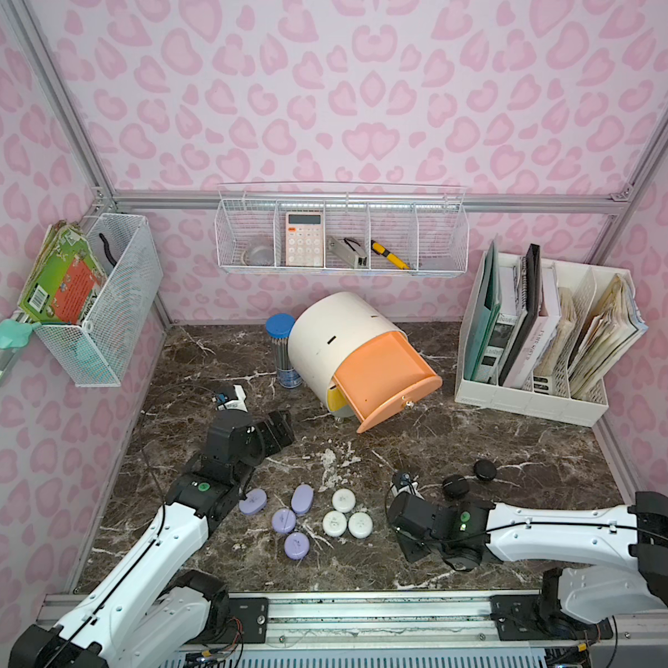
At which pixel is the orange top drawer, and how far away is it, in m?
(379, 377), 0.880 m
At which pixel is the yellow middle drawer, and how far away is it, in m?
(335, 399), 0.886 m
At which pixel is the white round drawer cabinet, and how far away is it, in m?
(325, 329), 0.931 m
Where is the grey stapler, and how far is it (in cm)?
(353, 259), 91.2 cm
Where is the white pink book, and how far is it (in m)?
(541, 339), 0.918 m
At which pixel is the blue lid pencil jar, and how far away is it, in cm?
(279, 325), 94.2 cm
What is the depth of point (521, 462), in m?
0.945
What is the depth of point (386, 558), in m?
0.820
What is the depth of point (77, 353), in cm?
75.1
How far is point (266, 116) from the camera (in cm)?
85.3
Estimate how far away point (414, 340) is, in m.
1.195
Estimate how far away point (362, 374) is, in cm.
87.4
